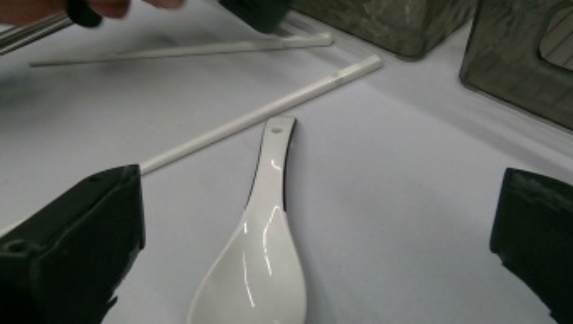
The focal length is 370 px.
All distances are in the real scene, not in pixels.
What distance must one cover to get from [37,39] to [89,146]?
0.177m

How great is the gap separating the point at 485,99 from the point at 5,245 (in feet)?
0.706

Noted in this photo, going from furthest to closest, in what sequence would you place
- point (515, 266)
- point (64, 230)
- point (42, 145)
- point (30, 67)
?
point (30, 67) > point (42, 145) > point (515, 266) > point (64, 230)

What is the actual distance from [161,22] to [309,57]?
147 millimetres

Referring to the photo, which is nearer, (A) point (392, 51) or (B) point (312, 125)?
(B) point (312, 125)

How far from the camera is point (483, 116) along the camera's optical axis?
193 mm

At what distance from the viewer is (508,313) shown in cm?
13.4

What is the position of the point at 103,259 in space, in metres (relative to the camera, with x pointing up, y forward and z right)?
(-0.019, 0.071, -0.036)

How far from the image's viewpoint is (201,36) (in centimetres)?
28.5

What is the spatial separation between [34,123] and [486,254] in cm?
27.9

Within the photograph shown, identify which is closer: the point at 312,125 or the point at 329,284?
the point at 329,284

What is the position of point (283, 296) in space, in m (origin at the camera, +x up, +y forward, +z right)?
(-0.052, 0.143, -0.001)

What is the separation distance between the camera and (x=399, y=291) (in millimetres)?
144

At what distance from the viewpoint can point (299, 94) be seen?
0.222 metres

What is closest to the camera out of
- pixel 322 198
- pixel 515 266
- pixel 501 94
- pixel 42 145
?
pixel 515 266

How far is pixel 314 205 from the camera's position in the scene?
173 millimetres

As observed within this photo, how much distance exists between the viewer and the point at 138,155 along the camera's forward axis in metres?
0.211

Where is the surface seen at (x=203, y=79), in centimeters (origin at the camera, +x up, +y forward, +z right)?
(5.7, 24.8, -5.7)

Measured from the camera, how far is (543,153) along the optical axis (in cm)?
17.4

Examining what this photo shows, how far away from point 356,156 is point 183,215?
0.092 metres

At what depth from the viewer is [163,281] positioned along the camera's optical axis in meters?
0.160

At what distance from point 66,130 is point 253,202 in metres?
0.154

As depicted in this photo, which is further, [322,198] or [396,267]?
[322,198]
